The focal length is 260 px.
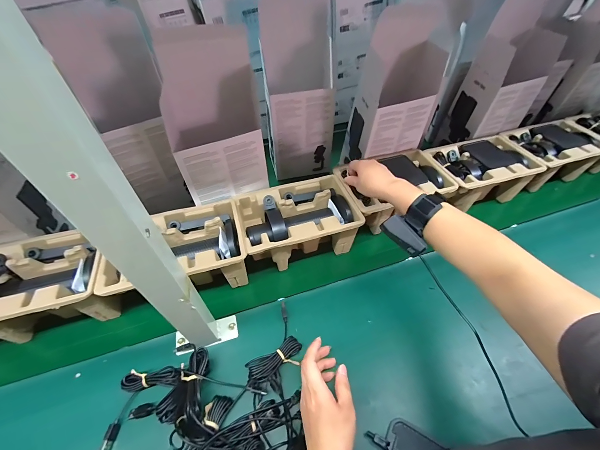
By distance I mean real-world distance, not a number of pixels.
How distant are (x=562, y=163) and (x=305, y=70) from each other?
63.0cm

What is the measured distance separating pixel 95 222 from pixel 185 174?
0.865 feet

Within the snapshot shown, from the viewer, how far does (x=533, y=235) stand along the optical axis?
604 mm

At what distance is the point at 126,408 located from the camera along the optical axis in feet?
1.242

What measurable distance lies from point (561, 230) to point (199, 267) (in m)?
0.781

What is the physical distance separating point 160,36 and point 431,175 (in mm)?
551

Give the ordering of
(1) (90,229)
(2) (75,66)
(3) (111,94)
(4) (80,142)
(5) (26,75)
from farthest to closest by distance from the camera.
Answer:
(3) (111,94)
(2) (75,66)
(1) (90,229)
(4) (80,142)
(5) (26,75)

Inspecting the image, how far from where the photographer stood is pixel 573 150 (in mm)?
624

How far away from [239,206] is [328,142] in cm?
29.9

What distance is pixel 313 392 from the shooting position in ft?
1.062

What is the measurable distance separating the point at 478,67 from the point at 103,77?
800mm

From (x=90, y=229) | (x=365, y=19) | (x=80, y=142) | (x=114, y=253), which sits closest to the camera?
(x=80, y=142)

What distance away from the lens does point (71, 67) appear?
450 mm

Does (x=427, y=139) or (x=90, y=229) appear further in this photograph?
(x=427, y=139)

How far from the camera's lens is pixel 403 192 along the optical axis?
41.3 centimetres

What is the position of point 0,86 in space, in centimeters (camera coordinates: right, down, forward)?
(-15.0, -6.9, 13.3)

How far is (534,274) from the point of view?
30.4 centimetres

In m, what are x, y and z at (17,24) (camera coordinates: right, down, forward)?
(-0.143, -0.102, 0.135)

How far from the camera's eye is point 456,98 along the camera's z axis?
692 millimetres

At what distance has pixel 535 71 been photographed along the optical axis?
643mm

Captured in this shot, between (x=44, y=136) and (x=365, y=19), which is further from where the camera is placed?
(x=365, y=19)

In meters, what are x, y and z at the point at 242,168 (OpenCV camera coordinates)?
(-0.107, -0.105, 0.494)

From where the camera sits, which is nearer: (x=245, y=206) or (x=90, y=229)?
(x=90, y=229)
